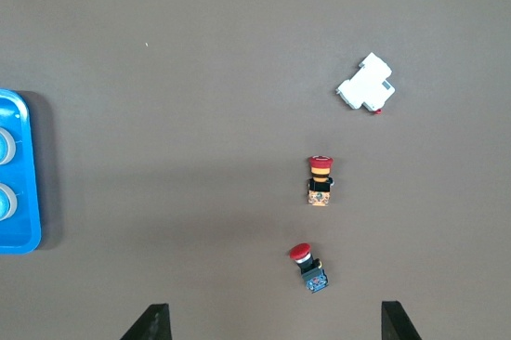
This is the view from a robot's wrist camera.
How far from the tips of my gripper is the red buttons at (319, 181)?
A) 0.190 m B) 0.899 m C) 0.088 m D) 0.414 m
D) 0.414 m
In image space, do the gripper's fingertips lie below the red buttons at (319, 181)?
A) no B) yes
B) yes
